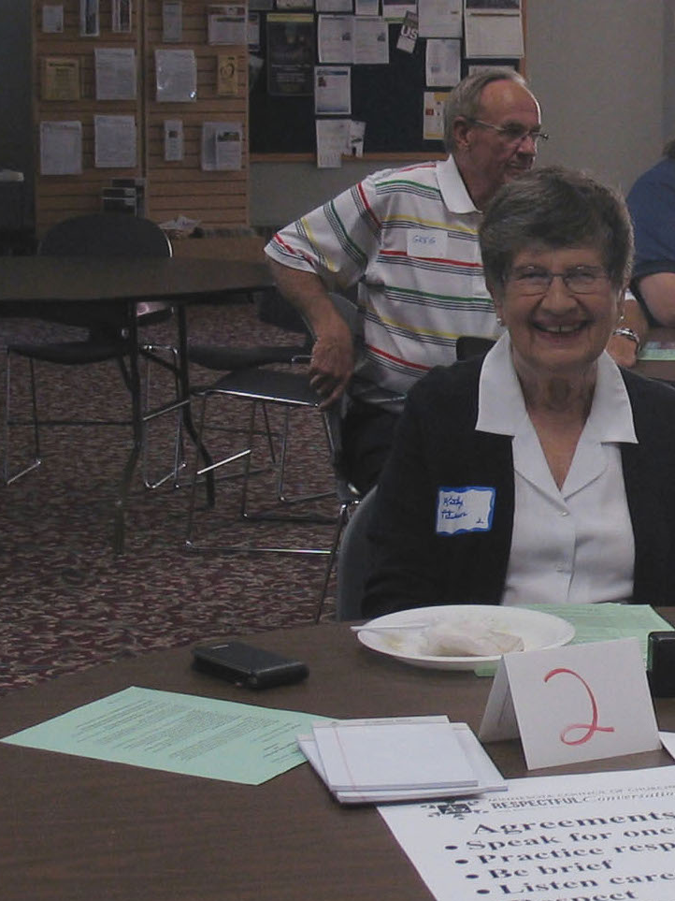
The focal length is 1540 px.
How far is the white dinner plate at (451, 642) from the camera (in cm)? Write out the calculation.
Opposite edges: (355, 635), (575, 635)
True span: about 23.6 cm
Apparent span = 575 - 355 = 220 px
Distance = focal length * true span / apparent span = 1540 * 23.6 / 220 = 165.2 cm
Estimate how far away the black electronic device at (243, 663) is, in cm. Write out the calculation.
Opposite edges: (195, 649), (298, 683)
True span: about 11.1 cm
Apparent span = sqrt((298 - 195)^2 + (683 - 649)^2) = 108 px
Distance = focal length * true span / apparent span = 1540 * 11.1 / 108 = 158.3 cm
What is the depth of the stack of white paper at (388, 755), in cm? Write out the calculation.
Opposite edges: (310, 764), (488, 756)
True span: about 15.3 cm
Apparent span = sqrt((488 - 310)^2 + (764 - 756)^2) = 178 px
Distance = focal length * true span / apparent span = 1540 * 15.3 / 178 = 132.4 cm
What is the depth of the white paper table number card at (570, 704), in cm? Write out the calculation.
Opposite edges: (478, 733), (653, 704)
True span: about 15.7 cm
Apparent span = sqrt((653 - 478)^2 + (733 - 704)^2) = 177 px
Distance = focal length * true span / apparent span = 1540 * 15.7 / 177 = 136.6 cm
